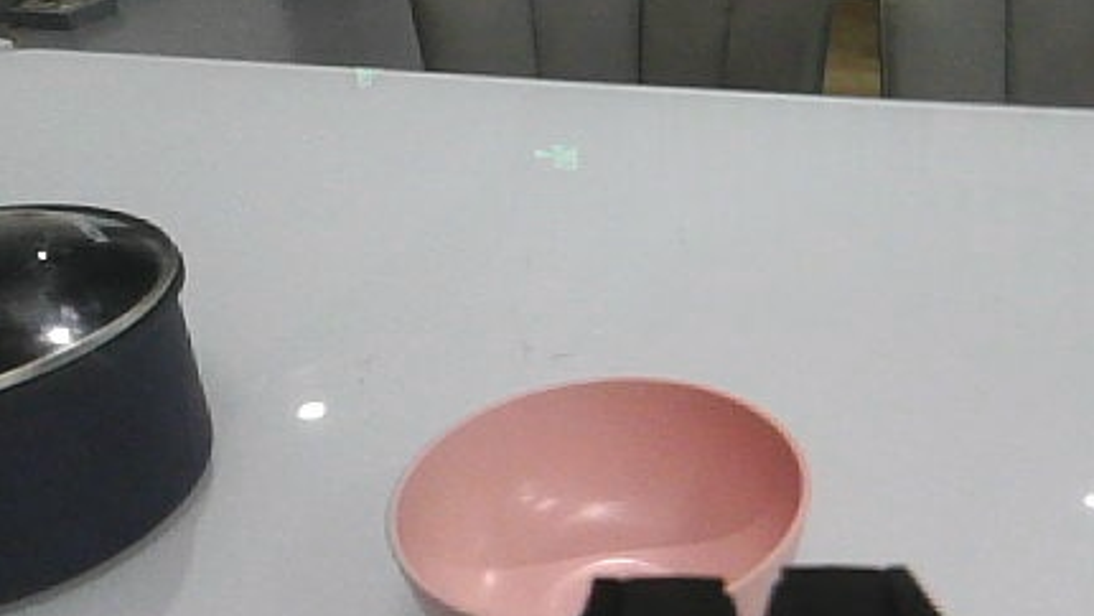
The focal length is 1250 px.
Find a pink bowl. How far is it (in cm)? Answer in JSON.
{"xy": [568, 487], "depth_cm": 45.2}
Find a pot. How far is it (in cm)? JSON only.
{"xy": [59, 393], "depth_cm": 43.1}
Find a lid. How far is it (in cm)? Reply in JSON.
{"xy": [44, 283], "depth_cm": 49.1}
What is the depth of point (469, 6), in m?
1.36
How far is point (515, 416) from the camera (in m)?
0.46
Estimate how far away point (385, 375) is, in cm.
58.6
